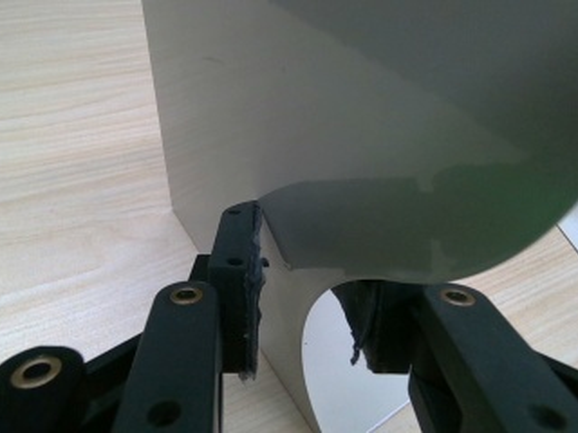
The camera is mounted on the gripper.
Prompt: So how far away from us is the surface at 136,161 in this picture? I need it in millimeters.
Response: 229 millimeters.

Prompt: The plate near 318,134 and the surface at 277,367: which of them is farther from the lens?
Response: That's the surface at 277,367.

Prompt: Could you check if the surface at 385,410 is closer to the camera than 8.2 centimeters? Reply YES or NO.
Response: NO

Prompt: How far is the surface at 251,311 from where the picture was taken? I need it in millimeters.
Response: 79 millimeters, roughly.

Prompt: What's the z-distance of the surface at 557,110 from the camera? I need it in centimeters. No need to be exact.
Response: I'd estimate 4 centimeters.

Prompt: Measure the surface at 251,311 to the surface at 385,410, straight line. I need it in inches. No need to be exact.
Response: It's about 4 inches.

